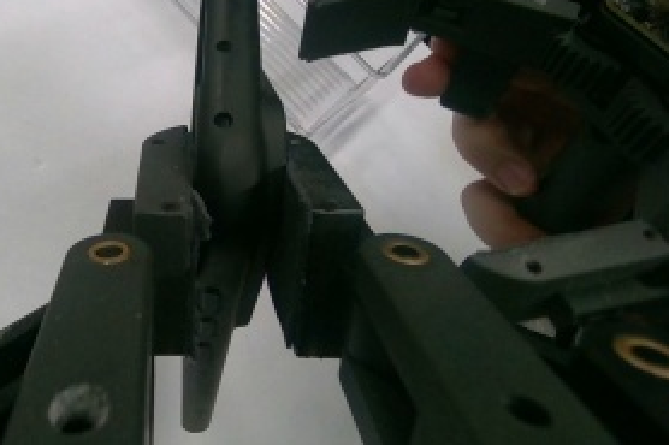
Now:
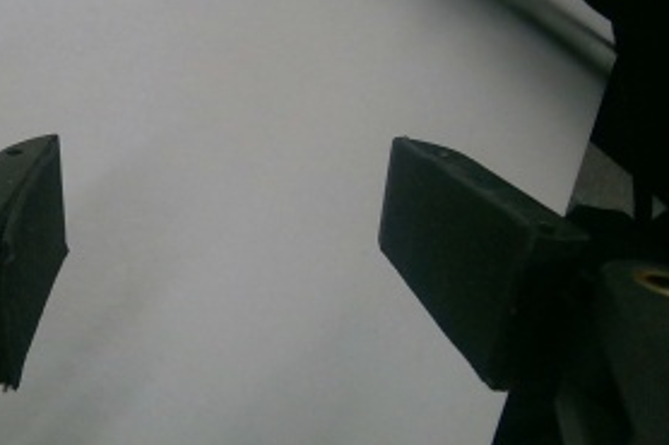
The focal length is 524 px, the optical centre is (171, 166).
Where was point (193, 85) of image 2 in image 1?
hidden
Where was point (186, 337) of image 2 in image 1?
out of view
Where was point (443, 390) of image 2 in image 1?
out of view
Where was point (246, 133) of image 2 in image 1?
hidden
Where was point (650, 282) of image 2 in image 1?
on the gripper
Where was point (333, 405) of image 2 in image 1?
out of view
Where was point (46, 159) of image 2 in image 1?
on the gripper
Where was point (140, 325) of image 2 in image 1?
out of view
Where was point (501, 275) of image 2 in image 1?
on the gripper
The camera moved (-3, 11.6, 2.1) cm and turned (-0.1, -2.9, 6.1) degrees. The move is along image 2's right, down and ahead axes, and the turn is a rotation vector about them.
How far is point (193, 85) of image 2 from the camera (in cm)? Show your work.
Same point in image 1: hidden, so can't triangulate
Estimated depth ~ 22.0 cm
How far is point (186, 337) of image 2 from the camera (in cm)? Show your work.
Same point in image 1: out of view, so can't triangulate
Estimated depth ~ 16.2 cm
